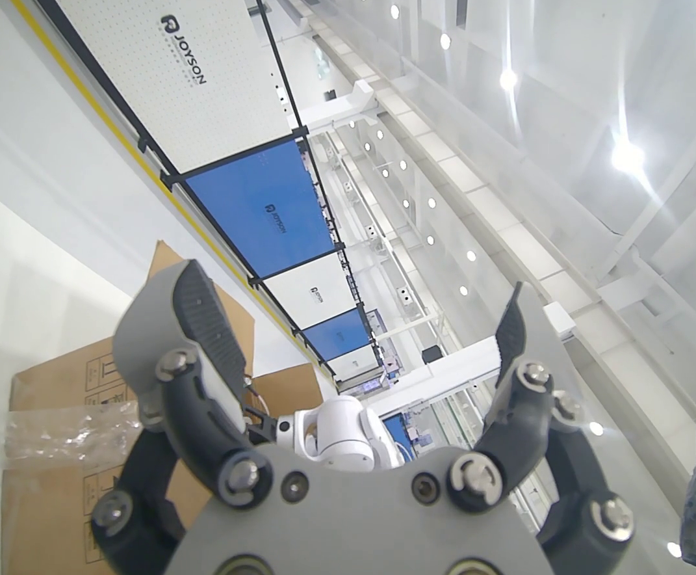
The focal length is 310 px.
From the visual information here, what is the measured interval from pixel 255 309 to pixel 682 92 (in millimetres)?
5788

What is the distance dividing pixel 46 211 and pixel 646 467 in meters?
8.742

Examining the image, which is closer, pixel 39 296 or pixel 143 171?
pixel 39 296

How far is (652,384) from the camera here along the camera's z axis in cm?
516.1

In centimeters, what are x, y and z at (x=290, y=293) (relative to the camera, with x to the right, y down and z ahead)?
(-73.1, 7.6, 401.3)

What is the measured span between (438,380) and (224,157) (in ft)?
18.003

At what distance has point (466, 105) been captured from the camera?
20.526 feet

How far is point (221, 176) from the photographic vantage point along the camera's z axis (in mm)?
2526

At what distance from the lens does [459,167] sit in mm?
6924

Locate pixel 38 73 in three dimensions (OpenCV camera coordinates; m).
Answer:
(-1.521, -1.035, 1.385)

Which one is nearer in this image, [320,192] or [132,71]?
[132,71]

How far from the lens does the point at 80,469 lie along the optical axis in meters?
0.295

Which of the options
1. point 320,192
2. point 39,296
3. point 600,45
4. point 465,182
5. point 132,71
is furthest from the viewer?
point 465,182

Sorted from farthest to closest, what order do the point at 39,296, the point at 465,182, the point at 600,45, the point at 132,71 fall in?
the point at 465,182
the point at 600,45
the point at 132,71
the point at 39,296

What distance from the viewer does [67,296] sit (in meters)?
0.462

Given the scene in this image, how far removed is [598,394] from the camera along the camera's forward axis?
6.014 metres

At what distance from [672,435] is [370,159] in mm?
8749

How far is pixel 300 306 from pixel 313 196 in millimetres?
1775

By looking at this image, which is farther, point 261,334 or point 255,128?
point 261,334

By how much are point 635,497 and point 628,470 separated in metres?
0.457

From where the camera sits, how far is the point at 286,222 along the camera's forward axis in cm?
311.1

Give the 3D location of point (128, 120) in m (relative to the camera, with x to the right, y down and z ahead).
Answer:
(-1.482, -1.124, 2.009)

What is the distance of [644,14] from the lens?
3013 mm
